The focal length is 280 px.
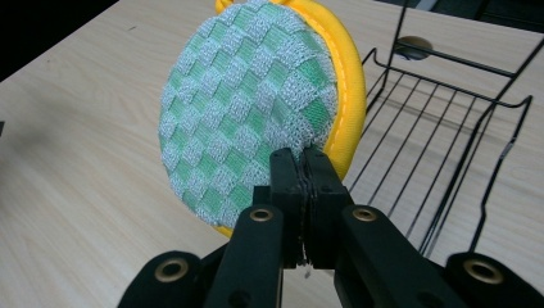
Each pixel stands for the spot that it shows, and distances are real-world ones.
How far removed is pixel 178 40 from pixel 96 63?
0.14m

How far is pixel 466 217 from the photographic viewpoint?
0.24 meters

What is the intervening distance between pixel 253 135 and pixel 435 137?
0.795 feet

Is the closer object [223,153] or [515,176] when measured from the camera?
[223,153]

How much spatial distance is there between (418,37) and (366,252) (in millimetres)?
399

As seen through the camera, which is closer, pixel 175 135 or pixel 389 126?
pixel 175 135

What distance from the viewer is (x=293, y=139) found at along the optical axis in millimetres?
105

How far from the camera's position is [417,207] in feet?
0.83

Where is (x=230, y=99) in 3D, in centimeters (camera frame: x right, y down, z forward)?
(-2.0, -2.6, 13.2)

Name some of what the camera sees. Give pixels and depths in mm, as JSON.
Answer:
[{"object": "round pot holder", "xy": [248, 112], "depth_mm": 123}]

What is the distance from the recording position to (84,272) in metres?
0.27

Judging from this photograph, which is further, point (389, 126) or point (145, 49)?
point (145, 49)

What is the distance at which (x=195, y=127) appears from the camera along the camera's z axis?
0.15 metres

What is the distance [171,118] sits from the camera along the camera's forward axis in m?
0.17

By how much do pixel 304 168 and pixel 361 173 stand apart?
199 millimetres

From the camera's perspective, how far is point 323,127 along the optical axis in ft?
0.35

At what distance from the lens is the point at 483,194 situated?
0.25 m

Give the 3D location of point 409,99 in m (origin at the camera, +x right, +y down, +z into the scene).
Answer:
(0.158, -0.062, 0.316)
